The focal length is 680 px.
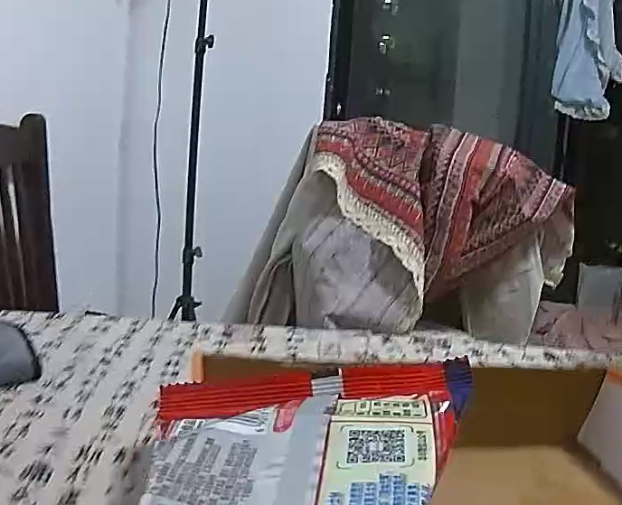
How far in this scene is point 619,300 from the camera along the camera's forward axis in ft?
11.657

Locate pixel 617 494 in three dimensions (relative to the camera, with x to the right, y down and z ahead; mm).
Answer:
(225, 166, 431)

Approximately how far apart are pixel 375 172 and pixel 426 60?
0.930m

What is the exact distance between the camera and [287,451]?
13.5 cm

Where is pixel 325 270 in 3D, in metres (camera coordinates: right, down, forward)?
(0.027, 0.032, 1.218)

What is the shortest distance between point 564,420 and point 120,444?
342 millimetres

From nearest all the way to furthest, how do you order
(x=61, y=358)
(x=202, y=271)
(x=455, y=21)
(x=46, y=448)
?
1. (x=46, y=448)
2. (x=61, y=358)
3. (x=202, y=271)
4. (x=455, y=21)

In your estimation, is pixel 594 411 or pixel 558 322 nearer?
pixel 594 411

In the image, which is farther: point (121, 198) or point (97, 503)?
point (121, 198)

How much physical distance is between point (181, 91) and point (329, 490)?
1746 millimetres

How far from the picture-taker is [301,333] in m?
0.739

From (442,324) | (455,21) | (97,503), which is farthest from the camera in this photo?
(455,21)

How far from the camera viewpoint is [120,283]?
191.5 centimetres

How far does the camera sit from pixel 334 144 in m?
1.306

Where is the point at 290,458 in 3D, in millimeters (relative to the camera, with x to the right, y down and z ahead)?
(-4, 42, 133)

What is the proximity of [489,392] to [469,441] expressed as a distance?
4.1 centimetres

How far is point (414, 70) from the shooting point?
2.082 metres

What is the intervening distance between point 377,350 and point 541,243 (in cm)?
82.2

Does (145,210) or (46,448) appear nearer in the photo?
(46,448)

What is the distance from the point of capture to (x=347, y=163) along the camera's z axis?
1286 millimetres

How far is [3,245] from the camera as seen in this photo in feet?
3.326

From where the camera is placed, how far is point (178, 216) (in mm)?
1834

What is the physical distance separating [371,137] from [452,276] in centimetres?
32.0
